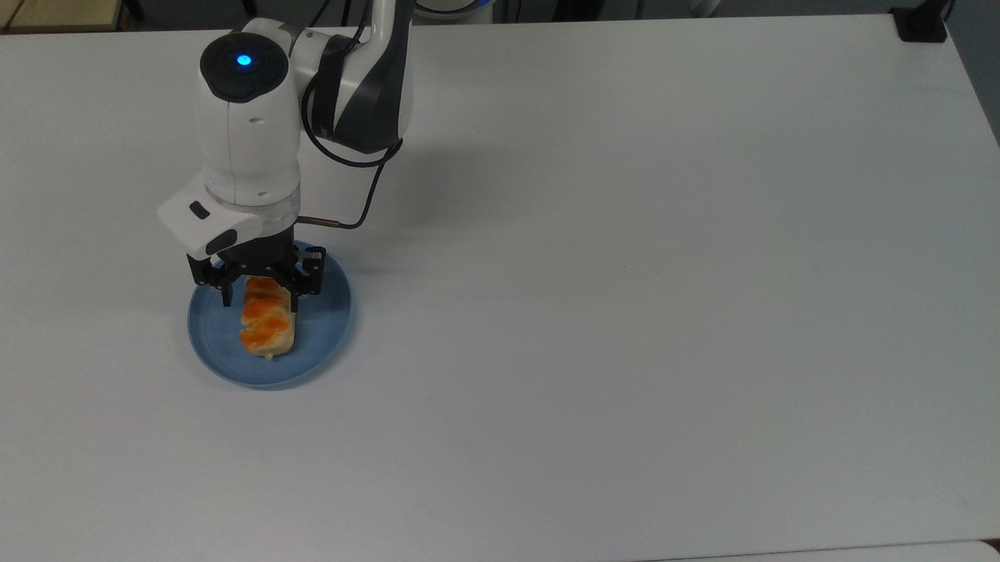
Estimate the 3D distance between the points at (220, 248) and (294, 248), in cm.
12.3
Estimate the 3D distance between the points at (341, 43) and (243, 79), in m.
0.13
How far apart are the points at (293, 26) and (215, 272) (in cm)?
29.7
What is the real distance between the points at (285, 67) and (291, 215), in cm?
16.0
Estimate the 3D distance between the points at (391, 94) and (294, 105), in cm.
9.5
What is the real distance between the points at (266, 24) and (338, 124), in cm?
10.9
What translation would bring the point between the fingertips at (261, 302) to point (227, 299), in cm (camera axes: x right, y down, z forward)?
-3.0, -0.4, -2.8
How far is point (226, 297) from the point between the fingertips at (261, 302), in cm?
4.3
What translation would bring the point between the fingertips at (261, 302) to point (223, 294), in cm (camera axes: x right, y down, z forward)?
-3.1, -1.0, -3.6
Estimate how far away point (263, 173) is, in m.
0.61
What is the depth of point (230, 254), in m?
0.71
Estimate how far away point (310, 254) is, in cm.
77.3
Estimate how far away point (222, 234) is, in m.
0.64
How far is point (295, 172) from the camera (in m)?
0.66
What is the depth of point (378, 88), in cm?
64.1
